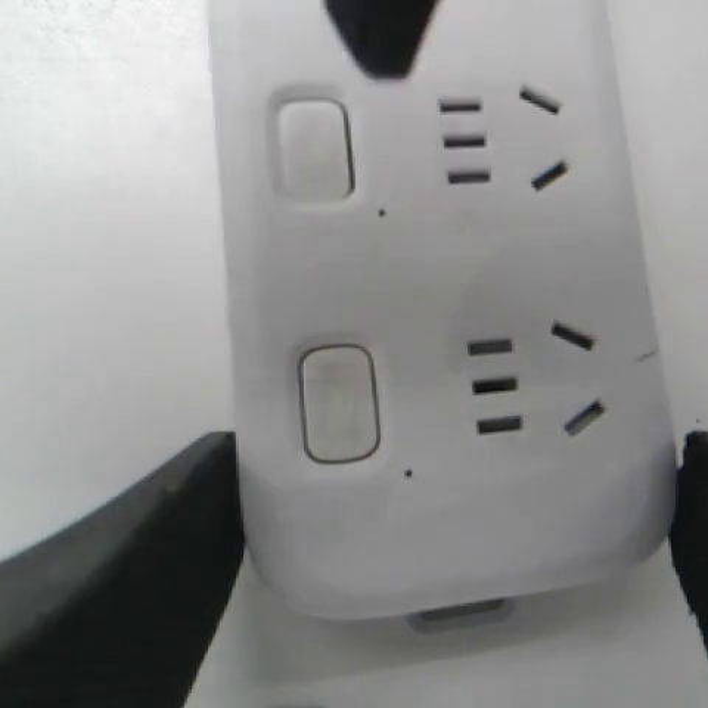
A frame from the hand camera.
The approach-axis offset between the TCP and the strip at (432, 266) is 13 millimetres.
